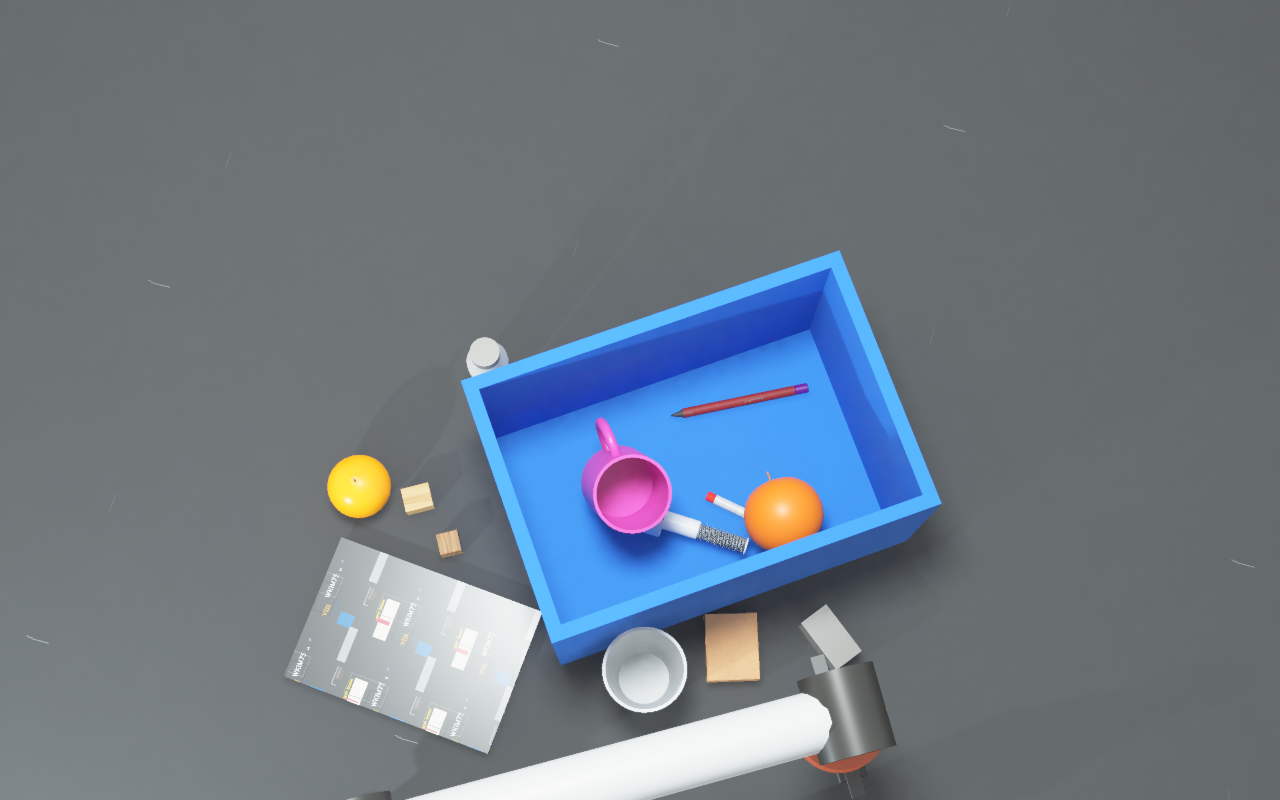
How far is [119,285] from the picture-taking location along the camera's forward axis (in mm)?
1931

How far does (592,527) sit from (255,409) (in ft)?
1.243

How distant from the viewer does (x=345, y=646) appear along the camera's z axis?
1831mm

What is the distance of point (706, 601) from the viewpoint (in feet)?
5.729

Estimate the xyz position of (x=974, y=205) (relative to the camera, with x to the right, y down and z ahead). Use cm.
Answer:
(36.4, -21.2, 195.6)

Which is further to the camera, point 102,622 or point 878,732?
point 102,622

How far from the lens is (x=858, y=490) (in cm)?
187.9

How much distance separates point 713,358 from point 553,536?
251 mm

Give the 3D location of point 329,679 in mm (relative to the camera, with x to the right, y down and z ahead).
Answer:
(-315, 284, 1823)

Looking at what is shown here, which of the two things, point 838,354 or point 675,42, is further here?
point 675,42

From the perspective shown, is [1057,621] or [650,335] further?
[1057,621]

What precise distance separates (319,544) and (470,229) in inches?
14.78

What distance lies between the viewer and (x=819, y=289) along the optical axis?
1772 mm

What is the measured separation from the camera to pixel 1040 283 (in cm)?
193.6

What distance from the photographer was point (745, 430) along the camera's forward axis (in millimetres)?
1894

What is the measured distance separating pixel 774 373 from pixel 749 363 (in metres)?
0.029

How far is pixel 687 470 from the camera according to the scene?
1.883 metres

